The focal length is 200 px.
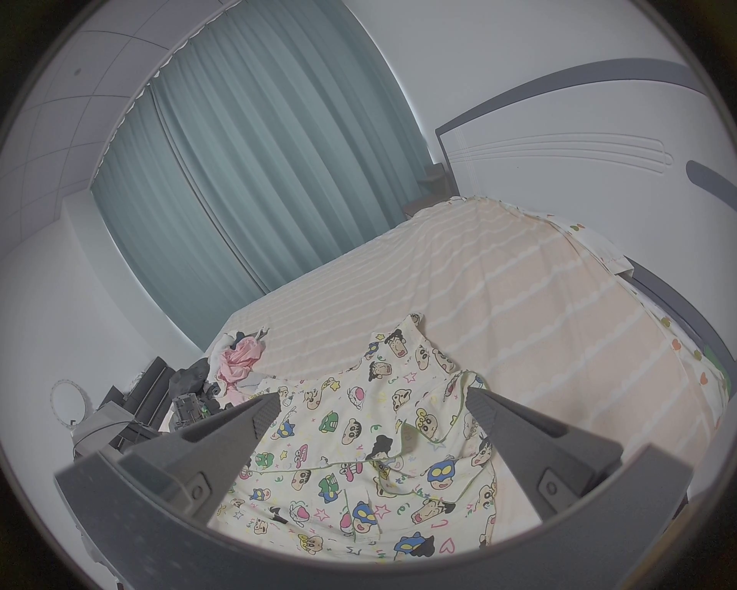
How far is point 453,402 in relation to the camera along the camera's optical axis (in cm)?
27.7

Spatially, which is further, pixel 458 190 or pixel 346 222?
pixel 346 222

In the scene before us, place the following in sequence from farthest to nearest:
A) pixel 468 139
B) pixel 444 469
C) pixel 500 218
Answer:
pixel 468 139 → pixel 500 218 → pixel 444 469

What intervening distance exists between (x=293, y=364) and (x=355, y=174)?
1298 mm

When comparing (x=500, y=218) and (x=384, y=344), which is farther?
(x=500, y=218)

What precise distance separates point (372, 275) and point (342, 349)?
381mm

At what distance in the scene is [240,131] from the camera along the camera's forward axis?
3.345ft

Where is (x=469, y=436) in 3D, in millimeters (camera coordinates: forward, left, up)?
(225, -143, -199)

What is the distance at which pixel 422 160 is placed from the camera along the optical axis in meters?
1.302

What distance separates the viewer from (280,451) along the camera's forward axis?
1.115ft

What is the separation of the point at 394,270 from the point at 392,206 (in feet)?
3.119

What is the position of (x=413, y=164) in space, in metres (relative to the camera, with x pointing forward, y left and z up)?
(1.331, -0.347, 0.994)

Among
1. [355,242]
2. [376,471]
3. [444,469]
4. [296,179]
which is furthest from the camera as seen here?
[355,242]

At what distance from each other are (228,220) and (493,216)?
178.9cm

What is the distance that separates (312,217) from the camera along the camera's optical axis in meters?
1.417

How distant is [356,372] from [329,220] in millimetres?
1284

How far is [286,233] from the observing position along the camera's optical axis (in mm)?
1464

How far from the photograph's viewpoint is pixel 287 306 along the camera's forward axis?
103.8cm

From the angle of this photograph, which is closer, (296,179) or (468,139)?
(468,139)

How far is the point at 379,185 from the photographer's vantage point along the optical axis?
1386 millimetres

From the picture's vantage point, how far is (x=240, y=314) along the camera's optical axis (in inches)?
54.72

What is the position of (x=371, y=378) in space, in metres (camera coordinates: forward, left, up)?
(0.398, -0.008, -0.175)

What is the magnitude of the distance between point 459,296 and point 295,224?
1383mm
